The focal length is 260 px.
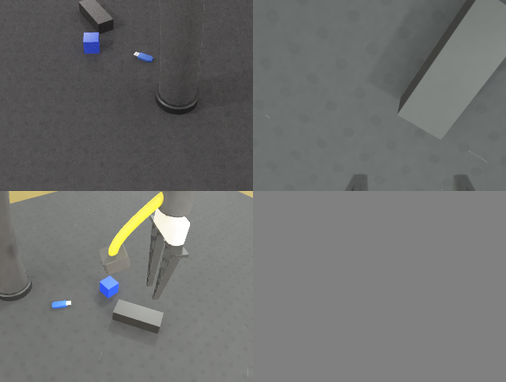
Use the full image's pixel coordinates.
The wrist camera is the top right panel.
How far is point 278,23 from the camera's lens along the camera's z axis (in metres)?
0.231

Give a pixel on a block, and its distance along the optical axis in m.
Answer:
[461, 62], 0.187 m

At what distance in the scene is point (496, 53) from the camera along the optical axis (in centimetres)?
18.0

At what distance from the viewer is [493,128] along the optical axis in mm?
240

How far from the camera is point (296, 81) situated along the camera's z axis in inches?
9.92

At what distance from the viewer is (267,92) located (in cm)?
26.2

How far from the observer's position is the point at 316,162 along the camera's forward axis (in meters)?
0.288

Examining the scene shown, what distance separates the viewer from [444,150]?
0.258 m
